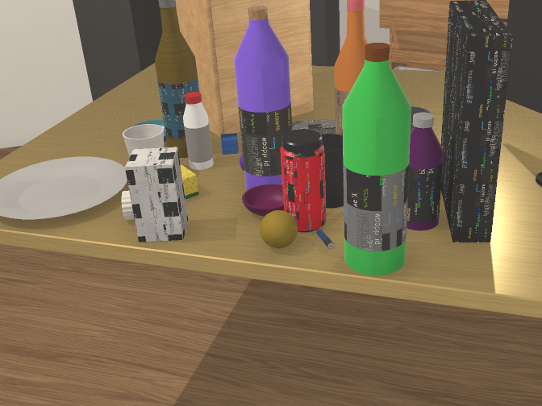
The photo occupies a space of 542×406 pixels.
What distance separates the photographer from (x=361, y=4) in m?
1.107

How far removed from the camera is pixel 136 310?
214.2 centimetres

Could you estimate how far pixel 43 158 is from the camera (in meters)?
1.365

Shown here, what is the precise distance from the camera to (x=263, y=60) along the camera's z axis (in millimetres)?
1044

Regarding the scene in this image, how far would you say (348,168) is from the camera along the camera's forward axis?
0.877 meters

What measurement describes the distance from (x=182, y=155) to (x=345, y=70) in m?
0.374

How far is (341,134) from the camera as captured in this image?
3.949 ft

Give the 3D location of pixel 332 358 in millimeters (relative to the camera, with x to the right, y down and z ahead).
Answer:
(173, 438, 1879)

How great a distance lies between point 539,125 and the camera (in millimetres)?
1357

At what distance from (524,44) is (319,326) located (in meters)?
1.096

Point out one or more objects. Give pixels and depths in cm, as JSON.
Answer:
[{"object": "jar", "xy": [304, 178], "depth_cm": 99.2}, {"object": "bottle", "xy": [424, 174], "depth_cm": 97.9}, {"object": "ball", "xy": [278, 229], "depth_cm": 97.3}]

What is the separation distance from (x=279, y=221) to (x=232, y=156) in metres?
0.368

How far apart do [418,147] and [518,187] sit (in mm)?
267

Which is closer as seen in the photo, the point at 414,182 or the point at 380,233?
the point at 380,233

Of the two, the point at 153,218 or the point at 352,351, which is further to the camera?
the point at 352,351

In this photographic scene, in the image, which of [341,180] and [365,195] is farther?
[341,180]

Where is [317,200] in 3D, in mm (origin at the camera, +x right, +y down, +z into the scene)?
(70, -3, 1017)

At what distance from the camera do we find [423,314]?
2023mm
